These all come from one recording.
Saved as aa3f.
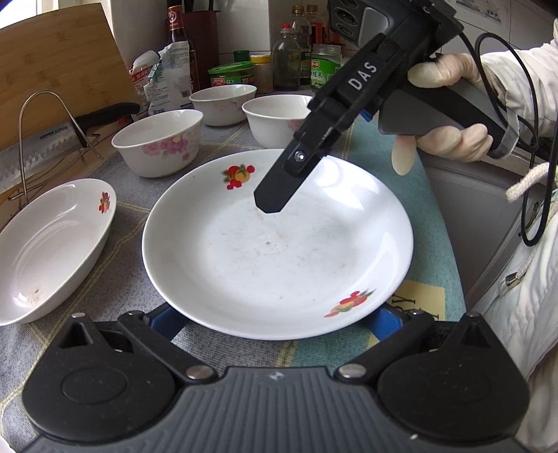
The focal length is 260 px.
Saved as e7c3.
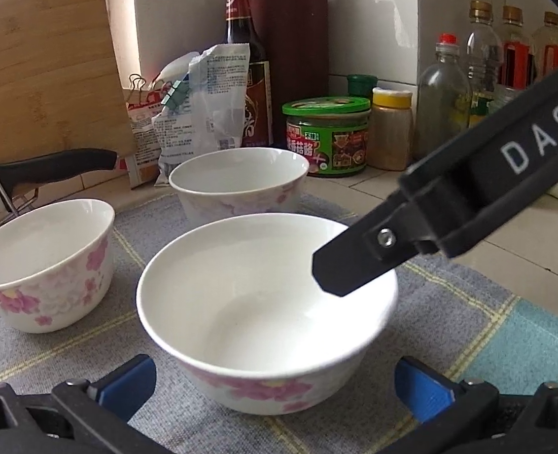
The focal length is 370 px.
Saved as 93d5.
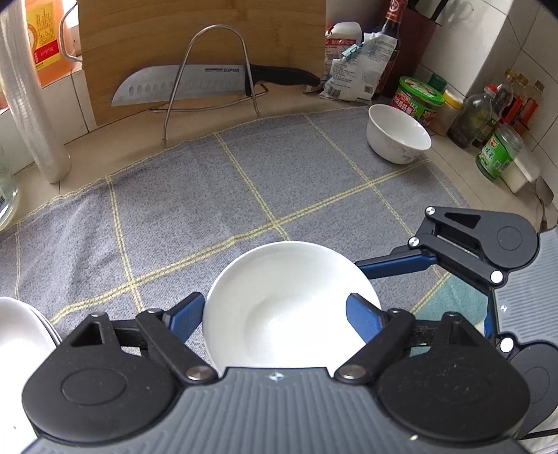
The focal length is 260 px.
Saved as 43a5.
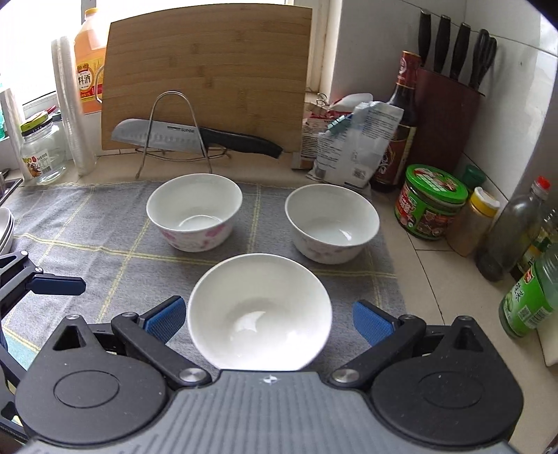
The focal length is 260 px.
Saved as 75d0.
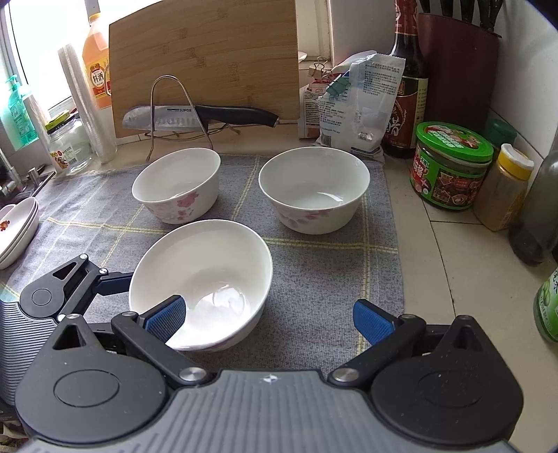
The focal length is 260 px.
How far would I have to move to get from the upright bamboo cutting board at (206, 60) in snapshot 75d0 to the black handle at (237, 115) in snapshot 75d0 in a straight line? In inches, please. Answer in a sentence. Between the upright bamboo cutting board at (206, 60) in snapshot 75d0 and the black handle at (237, 115) in snapshot 75d0, the distance is 4.4 inches.
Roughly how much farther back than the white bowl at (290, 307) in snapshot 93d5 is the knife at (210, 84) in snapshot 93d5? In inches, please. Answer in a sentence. The depth of the knife at (210, 84) in snapshot 93d5 exceeds that of the white bowl at (290, 307) in snapshot 93d5 by 4.4 inches.
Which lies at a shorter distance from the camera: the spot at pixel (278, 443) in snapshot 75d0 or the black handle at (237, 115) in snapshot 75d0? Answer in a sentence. Depth-wise, of the spot at pixel (278, 443) in snapshot 75d0 and the black handle at (237, 115) in snapshot 75d0, the nearer is the spot at pixel (278, 443) in snapshot 75d0.
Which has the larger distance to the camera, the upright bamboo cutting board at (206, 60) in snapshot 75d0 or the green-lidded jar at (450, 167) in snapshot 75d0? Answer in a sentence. In terms of distance to the camera, between the upright bamboo cutting board at (206, 60) in snapshot 75d0 and the green-lidded jar at (450, 167) in snapshot 75d0 the larger belongs to the upright bamboo cutting board.
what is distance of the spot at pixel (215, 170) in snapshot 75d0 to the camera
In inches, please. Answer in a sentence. Judging by eye, the spot at pixel (215, 170) in snapshot 75d0 is 10.2 inches from the camera.
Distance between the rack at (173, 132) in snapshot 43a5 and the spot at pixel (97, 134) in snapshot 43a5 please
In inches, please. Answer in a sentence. distance from the rack at (173, 132) in snapshot 43a5 to the spot at pixel (97, 134) in snapshot 43a5 is roughly 9.5 inches
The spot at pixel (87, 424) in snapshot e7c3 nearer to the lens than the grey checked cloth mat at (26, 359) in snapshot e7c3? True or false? true
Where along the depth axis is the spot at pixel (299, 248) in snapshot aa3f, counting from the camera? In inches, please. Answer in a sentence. The camera sees the spot at pixel (299, 248) in snapshot aa3f at a depth of 6.9 inches.
